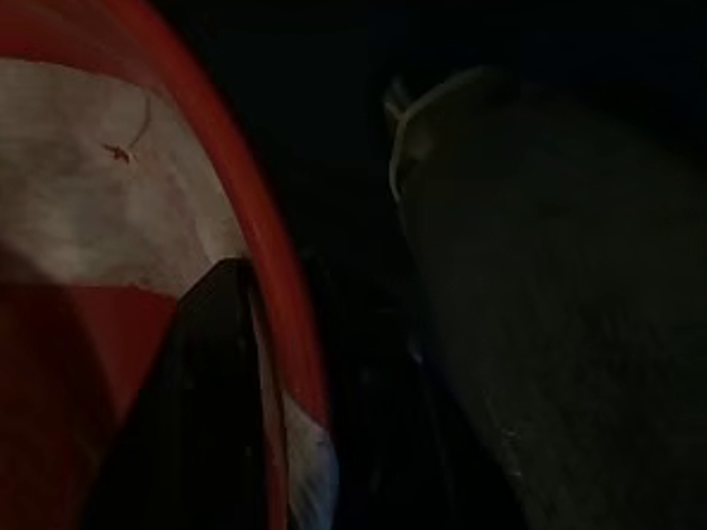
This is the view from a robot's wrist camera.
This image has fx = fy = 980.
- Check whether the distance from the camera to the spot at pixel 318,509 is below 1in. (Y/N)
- N
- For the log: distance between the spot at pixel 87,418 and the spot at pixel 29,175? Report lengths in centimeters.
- The distance is about 3.7cm.
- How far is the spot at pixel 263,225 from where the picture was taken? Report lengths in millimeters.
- Roughly 83mm.
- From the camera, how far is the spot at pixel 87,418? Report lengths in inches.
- Depth: 5.6in.
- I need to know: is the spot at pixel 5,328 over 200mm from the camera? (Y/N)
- N
